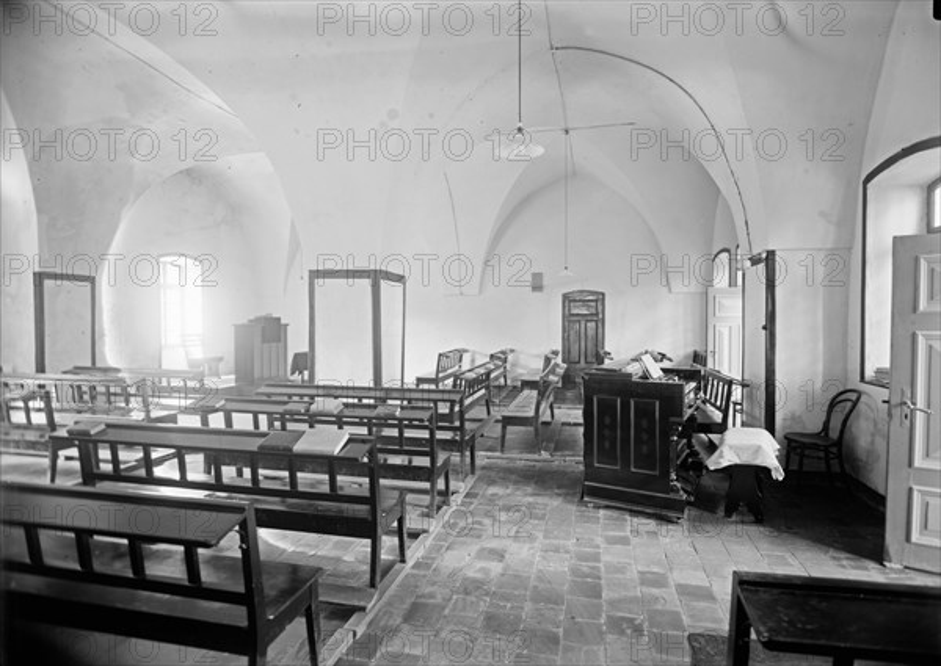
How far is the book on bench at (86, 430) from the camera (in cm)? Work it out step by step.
Edges: (67, 429), (105, 429)
Physical size ~ 20.8 cm
Size in pixels = 105 - 67 = 38 px
Focal length ~ 490 px
Depth = focal length * physical size / size in pixels = 490 * 20.8 / 38 = 268.2 cm
